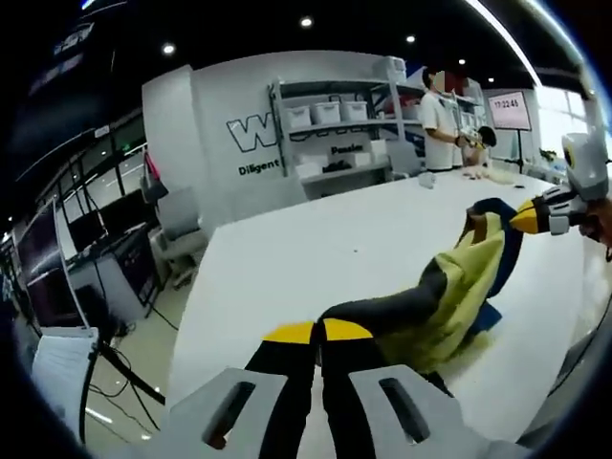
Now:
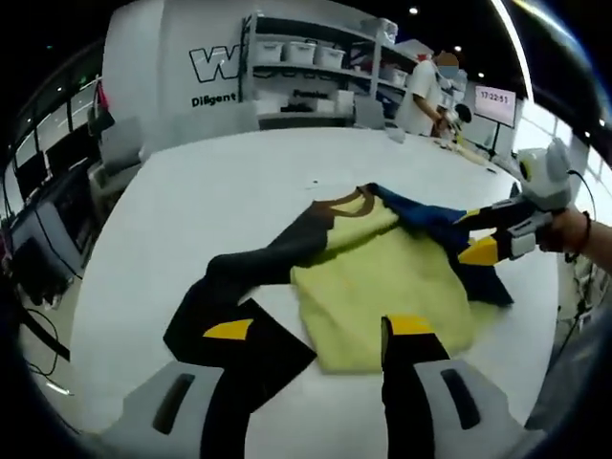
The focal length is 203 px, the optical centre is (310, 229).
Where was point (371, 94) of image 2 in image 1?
[400, 136]
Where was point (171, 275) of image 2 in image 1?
[256, 326]
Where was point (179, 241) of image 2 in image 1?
[258, 303]
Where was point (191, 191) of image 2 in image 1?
[261, 265]
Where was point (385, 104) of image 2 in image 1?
[417, 142]
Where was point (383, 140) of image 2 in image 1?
[415, 188]
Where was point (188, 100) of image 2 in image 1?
[236, 170]
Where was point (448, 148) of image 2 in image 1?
[477, 177]
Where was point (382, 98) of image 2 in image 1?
[411, 136]
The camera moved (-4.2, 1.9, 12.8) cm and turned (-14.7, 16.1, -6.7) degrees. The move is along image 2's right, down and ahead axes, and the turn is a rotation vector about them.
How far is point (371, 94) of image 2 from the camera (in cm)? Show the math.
Match in image 1: (400, 136)
Lens distortion: too large to triangulate
Estimated depth ≈ 202.0 cm
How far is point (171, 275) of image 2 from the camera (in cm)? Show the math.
Match in image 1: (256, 326)
Lens distortion: too large to triangulate
Estimated depth ≈ 20.5 cm
